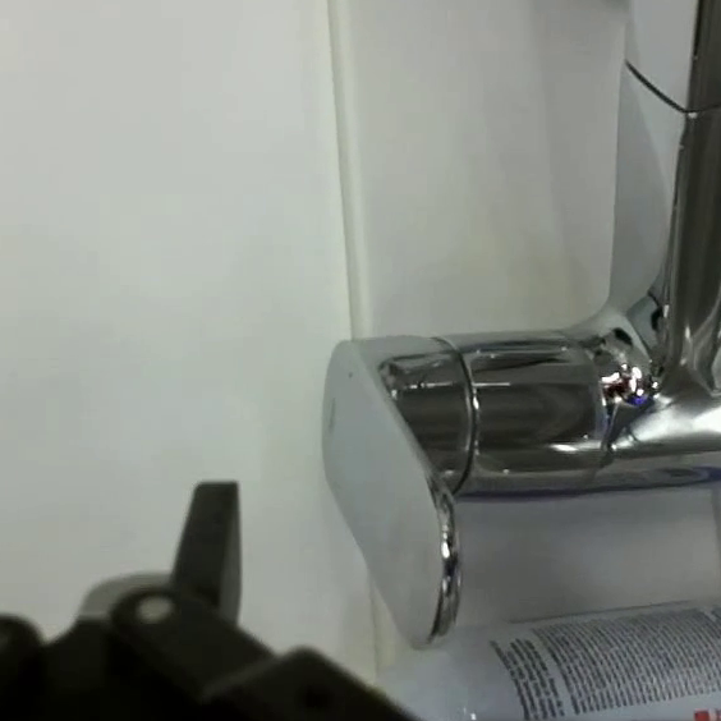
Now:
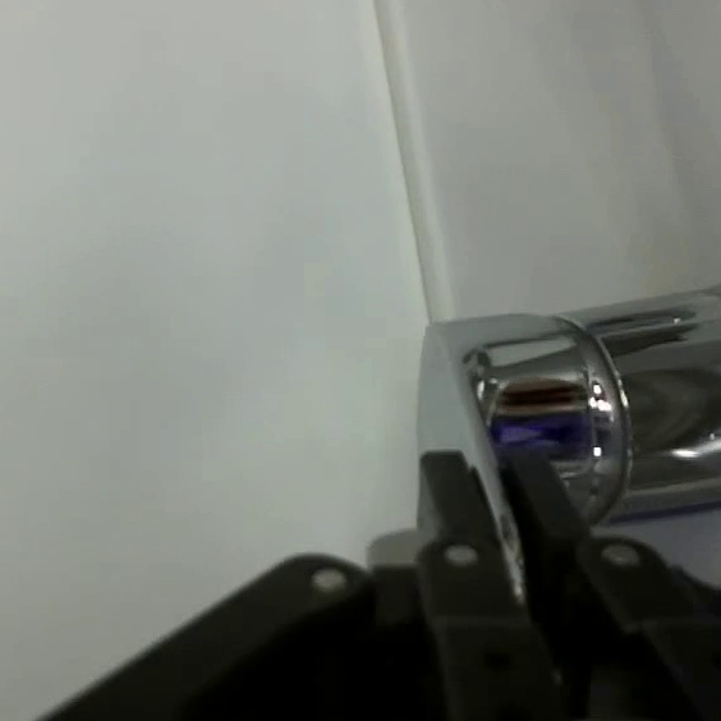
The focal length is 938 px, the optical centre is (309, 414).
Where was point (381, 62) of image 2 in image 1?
[331, 127]
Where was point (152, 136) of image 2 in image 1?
[139, 168]
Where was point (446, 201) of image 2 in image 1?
[372, 243]
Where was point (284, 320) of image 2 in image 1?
[232, 326]
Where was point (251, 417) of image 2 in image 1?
[197, 401]
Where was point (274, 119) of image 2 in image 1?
[239, 164]
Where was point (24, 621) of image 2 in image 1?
out of view
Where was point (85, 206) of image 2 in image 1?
[79, 219]
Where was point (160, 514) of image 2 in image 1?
[116, 471]
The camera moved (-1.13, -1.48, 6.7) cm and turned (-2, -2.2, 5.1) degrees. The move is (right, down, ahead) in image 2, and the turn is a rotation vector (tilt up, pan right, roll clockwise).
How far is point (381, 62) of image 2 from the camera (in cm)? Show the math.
In image 1: (331, 127)
Lens distortion: small
Without the rotation = (331, 127) rotated by (2, 2.2, -5.1) degrees = (340, 88)
Shift in x = 340 - 381 = -41 px
Pixels from centre = 340 - 309 = 31 px
Depth = (focal length · move right - pixels from centre · move ahead) / shift = (938 · (-1.13) - 31 · 6.7) / (-41) = (-1059.94 - 207.7) / (-41) = -1267.64 / (-41) = 30.9 cm
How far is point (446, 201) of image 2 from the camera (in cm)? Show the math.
In image 1: (372, 243)
Lens distortion: small
Without the rotation = (372, 243) rotated by (2, 2.2, -5.1) degrees = (392, 202)
Shift in x = 392 - 446 = -54 px
Pixels from centre = 392 - 309 = 83 px
Depth = (focal length · move right - pixels from centre · move ahead) / shift = (938 · (-1.13) - 83 · 6.7) / (-54) = (-1059.94 - 556.1) / (-54) = -1616.04 / (-54) = 29.9 cm
